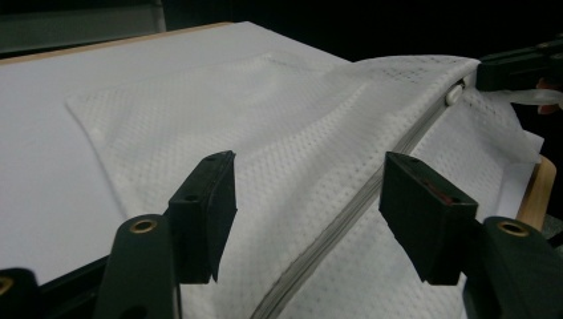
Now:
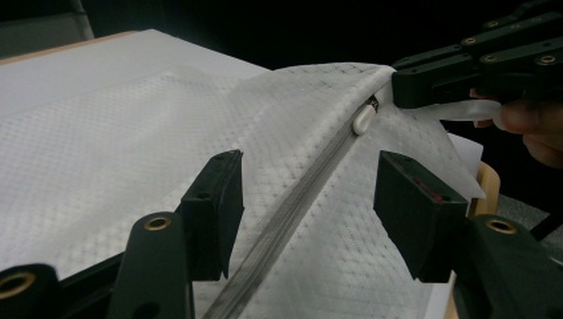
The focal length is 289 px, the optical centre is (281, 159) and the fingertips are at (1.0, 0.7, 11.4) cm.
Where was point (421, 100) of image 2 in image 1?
[499, 85]
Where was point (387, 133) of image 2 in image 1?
[467, 108]
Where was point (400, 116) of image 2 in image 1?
[479, 96]
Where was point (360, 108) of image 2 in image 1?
[451, 87]
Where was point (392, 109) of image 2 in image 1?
[474, 91]
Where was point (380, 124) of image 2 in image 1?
[464, 101]
